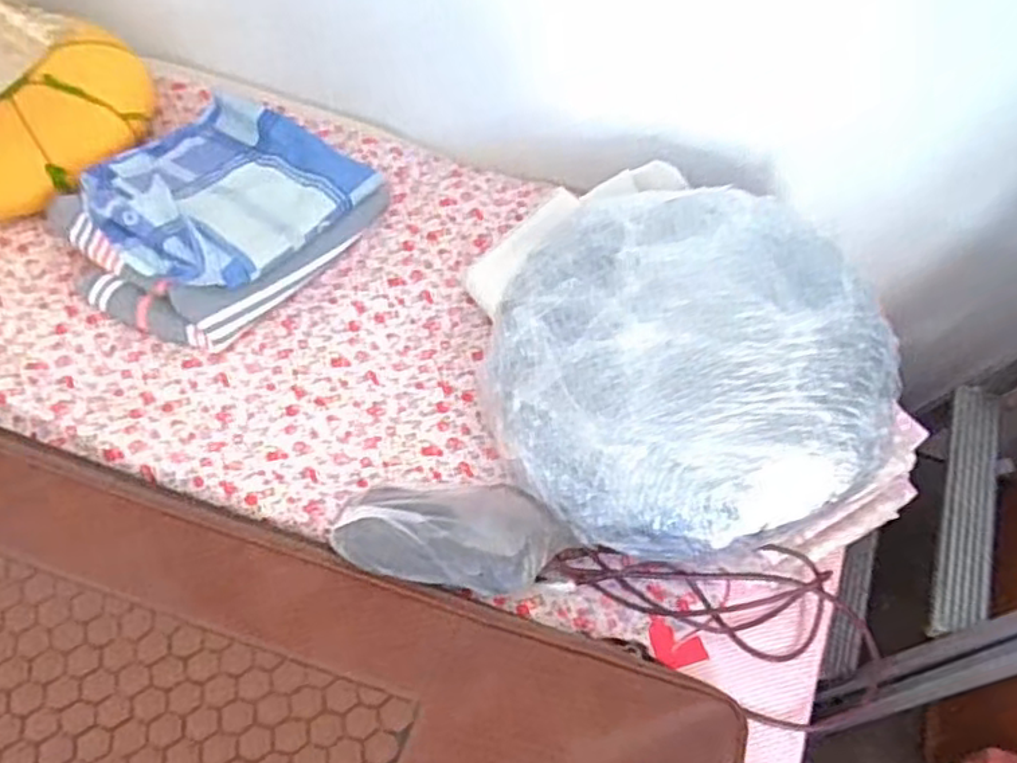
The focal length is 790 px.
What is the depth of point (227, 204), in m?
0.981
